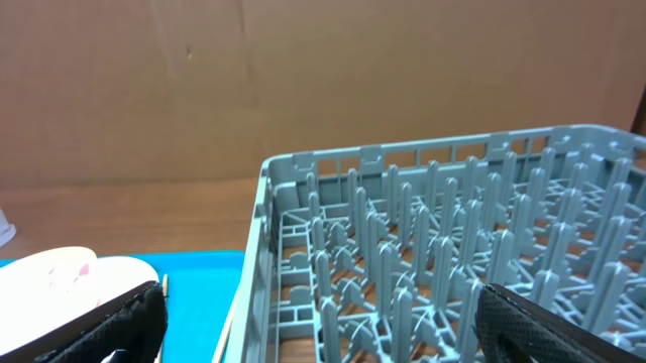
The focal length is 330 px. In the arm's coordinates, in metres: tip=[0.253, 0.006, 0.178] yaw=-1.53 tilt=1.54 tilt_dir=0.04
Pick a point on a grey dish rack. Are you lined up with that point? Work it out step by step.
Grey dish rack: at (506, 232)
Where the gripper would land if it went straight down: below the image
Gap right in the image ≈ 0.148 m
Gap up in the image ≈ 0.156 m
Image right, in the arm's axes = (cos(yaw), sin(yaw)) = (cos(-1.53), sin(-1.53)) = (0.041, -0.999)
Image up, in the arm's axes = (-sin(yaw), cos(yaw)) = (0.999, 0.041)
Move = gap right × image right + gap up × image up = 0.148 × (0.041, -0.999) + 0.156 × (0.999, 0.041) = (0.162, -0.141) m
Target = tip + move = (0.253, 0.006) + (0.162, -0.141) = (0.415, -0.135) m
Length of the move = √(0.162² + (-0.141)²) = 0.215 m
Lined up (within 0.02 m)? 0.215 ≥ 0.02, so no
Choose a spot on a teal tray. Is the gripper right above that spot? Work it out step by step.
Teal tray: at (203, 272)
Where the gripper would land if it went straight down: below the image
Gap right in the image ≈ -0.157 m
Gap up in the image ≈ 0.237 m
Image right, in the arm's axes = (cos(yaw), sin(yaw)) = (cos(-1.53), sin(-1.53)) = (0.041, -0.999)
Image up, in the arm's axes = (-sin(yaw), cos(yaw)) = (0.999, 0.041)
Move = gap right × image right + gap up × image up = -0.157 × (0.041, -0.999) + 0.237 × (0.999, 0.041) = (0.230, 0.167) m
Target = tip + move = (0.253, 0.006) + (0.230, 0.167) = (0.483, 0.173) m
Length of the move = √(0.230² + 0.167²) = 0.284 m
Lined up (within 0.02 m)? 0.284 ≥ 0.02, so no
